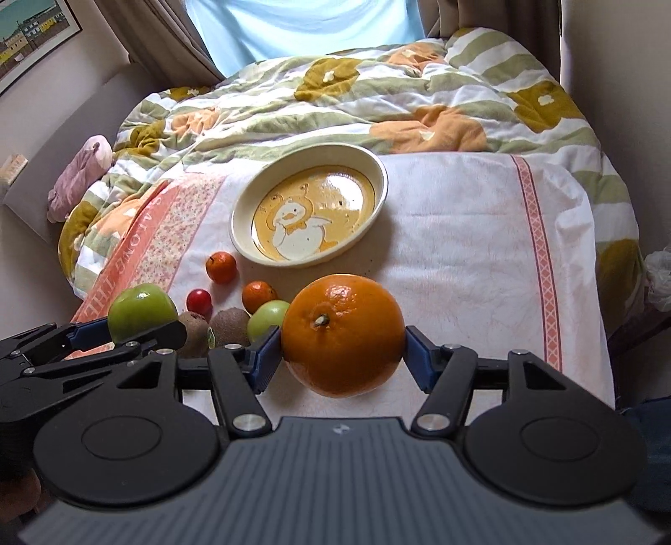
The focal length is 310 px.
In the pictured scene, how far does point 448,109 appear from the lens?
0.72m

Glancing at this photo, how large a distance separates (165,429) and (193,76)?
74.56 inches

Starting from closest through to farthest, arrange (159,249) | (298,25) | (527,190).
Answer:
(527,190) < (159,249) < (298,25)

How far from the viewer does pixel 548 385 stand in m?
0.07

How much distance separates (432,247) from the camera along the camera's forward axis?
0.32 metres

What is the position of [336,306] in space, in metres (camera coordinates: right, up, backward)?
(-0.001, -0.019, -0.123)

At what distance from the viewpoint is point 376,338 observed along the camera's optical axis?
0.12 m

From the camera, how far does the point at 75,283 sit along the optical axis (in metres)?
0.76

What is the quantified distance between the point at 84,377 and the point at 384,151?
708mm

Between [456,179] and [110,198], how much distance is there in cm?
117.2

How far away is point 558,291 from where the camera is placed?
0.25m

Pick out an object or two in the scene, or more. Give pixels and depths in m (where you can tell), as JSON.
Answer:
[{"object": "white cloth", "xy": [461, 234], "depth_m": 0.317}, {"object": "large orange", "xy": [343, 334], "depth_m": 0.117}, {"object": "smaller green apple", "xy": [268, 320]}, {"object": "duck plate", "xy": [380, 174], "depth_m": 0.357}]

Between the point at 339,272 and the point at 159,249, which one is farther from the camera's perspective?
the point at 159,249

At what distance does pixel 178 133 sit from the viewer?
1.08m

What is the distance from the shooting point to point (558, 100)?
0.61 m

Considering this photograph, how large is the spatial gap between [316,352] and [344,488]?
7.9cm

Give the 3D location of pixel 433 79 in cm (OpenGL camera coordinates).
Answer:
(27.3, 51.3, -76.9)
